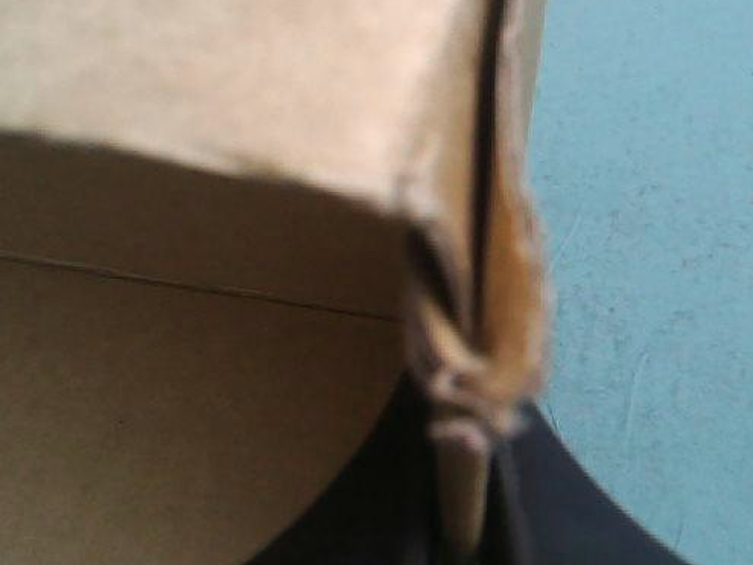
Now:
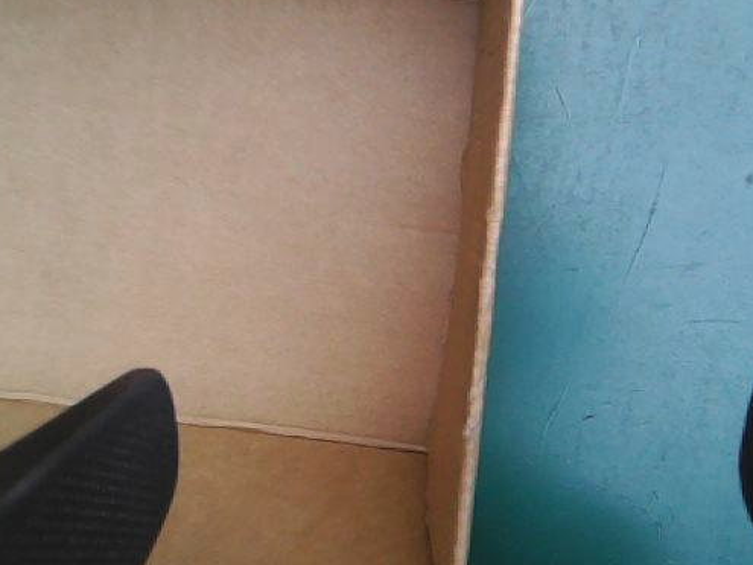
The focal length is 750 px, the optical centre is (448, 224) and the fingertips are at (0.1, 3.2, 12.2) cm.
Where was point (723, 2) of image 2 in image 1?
[741, 326]
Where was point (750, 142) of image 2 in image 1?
out of view
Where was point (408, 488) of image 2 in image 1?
out of view
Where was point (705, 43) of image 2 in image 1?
[722, 370]
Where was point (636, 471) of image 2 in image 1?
out of view
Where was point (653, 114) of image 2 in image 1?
[665, 450]
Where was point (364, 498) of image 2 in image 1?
out of view
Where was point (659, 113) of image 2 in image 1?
[672, 449]
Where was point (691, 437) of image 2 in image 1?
out of view
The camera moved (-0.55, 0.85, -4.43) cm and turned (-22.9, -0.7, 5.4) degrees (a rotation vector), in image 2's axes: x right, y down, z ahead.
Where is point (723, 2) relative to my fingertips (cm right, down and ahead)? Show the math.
Match in image 1: (741, 326)
Lens distortion: small
Corrected for the turn = (741, 326) rotated by (22.9, 0.7, -5.4) degrees = (756, -9)
Parallax in x = 756 - 723 = 33 px
Pixels from centre = 756 - 448 = 308 px
Depth = (focal length · move right - pixels from centre · move ahead) / parallax = (750 · (-0.55) - 308 · (-4.43)) / 33 = (-412.5 - (-1364.44)) / 33 = 951.94 / 33 = 28.8 cm
Right of the camera ≈ 10.4 cm
Down from the camera ≈ -8.4 cm
From the fingertips = (right, down, depth) - fingertips = (10.4, -8.4, 28.8) - (0.1, 3.2, 12.2) = (10.3, -11.6, 16.6) cm
Between the fingers? no
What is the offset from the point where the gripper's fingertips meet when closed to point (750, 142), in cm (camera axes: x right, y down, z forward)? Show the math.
Match in image 1: out of view, so can't triangulate
Depth ≈ 28.5 cm
Right of the camera = (x - centre x) · depth / focal length = (750 - 448) · 28.5 / 750 = 11.5 cm
Down from the camera = (y - centre y) · depth / focal length = (142 - 224) · 28.5 / 750 = -3.1 cm
From the fingertips = (right, down, depth) - fingertips = (11.5, -3.1, 28.5) - (0.1, 3.2, 12.2) = (11.4, -6.3, 16.3) cm
Between the fingers? no
